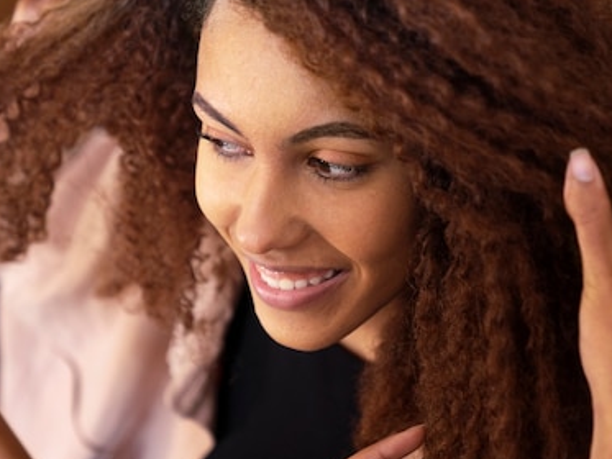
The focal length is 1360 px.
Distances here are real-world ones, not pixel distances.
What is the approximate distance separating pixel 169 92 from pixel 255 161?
0.48 feet

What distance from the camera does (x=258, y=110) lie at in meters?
0.51

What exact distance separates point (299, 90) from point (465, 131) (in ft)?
0.21

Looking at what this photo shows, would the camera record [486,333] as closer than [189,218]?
Yes

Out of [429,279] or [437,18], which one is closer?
[437,18]

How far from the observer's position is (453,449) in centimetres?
55

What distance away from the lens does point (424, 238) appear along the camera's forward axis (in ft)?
1.77

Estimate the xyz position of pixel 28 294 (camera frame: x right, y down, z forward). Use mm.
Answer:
(-174, 41, 854)

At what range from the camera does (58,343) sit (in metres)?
0.85

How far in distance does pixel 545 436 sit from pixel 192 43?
240 mm

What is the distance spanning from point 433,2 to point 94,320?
43 cm

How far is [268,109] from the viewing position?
504mm

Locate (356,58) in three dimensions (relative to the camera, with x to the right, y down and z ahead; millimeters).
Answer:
(18, -60, 476)

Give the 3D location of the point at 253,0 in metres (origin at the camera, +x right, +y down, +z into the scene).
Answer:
(-0.02, -0.09, 0.51)

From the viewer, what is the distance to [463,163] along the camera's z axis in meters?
0.48

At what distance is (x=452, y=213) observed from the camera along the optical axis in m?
0.51

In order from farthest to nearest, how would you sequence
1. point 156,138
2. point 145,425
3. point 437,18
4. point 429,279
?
point 145,425 > point 156,138 > point 429,279 > point 437,18

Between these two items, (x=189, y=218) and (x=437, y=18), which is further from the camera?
(x=189, y=218)

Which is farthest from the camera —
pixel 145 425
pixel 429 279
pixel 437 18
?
pixel 145 425

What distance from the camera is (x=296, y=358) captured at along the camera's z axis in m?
0.71

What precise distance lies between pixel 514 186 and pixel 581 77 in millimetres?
45

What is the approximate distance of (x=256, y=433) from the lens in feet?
2.41

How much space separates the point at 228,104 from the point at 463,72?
3.7 inches
